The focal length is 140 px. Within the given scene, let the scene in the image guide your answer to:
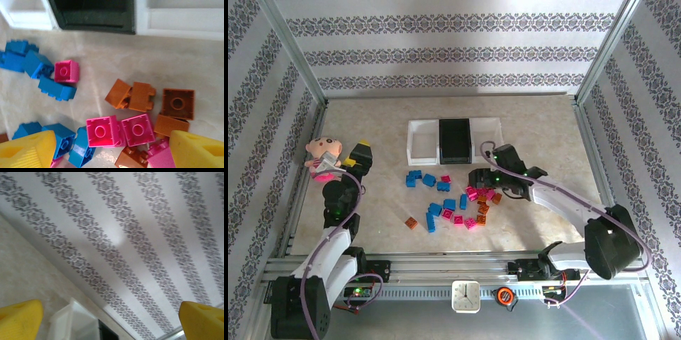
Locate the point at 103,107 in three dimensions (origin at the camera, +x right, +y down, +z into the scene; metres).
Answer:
(-0.012, 0.033, 0.202)

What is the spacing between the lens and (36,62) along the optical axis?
0.219m

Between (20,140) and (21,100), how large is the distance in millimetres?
229

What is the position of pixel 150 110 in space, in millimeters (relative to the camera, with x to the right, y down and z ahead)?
(50, 32, 178)

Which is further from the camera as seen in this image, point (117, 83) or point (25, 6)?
point (25, 6)

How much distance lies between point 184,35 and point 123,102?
0.111 m

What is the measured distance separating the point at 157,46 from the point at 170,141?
0.130 meters

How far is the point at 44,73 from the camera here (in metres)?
0.229

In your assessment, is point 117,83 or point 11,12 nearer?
point 117,83

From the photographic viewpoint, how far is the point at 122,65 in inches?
7.83

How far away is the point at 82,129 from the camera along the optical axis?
17.5 centimetres

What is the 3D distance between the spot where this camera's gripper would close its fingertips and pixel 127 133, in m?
0.075

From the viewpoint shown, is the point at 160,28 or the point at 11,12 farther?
the point at 11,12

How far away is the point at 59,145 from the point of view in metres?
0.185

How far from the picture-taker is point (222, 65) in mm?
155

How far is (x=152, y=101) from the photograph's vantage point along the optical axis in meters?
0.173

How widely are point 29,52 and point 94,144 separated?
7.21 inches

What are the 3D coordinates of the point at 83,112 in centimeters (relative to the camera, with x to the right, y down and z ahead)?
(-4.4, 4.1, 21.4)

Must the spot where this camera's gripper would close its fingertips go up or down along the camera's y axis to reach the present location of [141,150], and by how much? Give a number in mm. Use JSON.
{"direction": "down", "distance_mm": 49}

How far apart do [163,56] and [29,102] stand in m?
0.245

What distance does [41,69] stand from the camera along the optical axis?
8.62 inches

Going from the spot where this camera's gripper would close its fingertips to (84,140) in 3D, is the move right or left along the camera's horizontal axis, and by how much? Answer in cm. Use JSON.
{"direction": "left", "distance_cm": 3.5}

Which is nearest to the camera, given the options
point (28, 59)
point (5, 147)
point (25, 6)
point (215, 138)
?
point (5, 147)

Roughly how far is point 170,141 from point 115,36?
165mm

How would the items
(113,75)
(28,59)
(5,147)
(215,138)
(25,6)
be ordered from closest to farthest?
(5,147)
(215,138)
(113,75)
(28,59)
(25,6)

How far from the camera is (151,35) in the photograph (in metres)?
0.188

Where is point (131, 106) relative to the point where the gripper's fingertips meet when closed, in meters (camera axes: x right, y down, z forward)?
(0.022, -0.012, 0.063)
